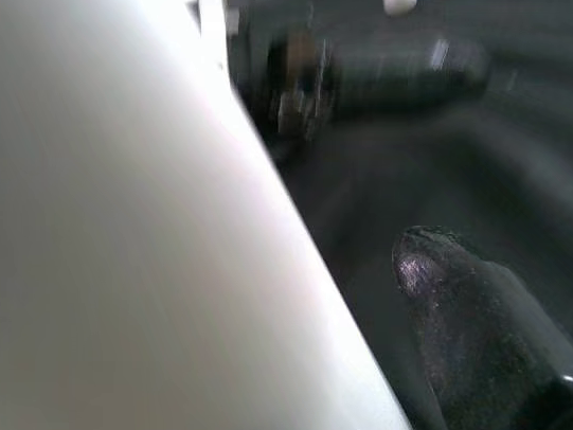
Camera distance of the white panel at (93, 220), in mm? about 53 millimetres
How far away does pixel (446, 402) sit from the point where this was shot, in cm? about 7.3 centimetres
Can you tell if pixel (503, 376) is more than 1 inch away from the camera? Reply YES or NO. YES
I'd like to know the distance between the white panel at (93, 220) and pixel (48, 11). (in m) about 0.027 metres
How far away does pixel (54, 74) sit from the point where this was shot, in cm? about 5.1 centimetres
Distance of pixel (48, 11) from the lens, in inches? about 2.0 inches
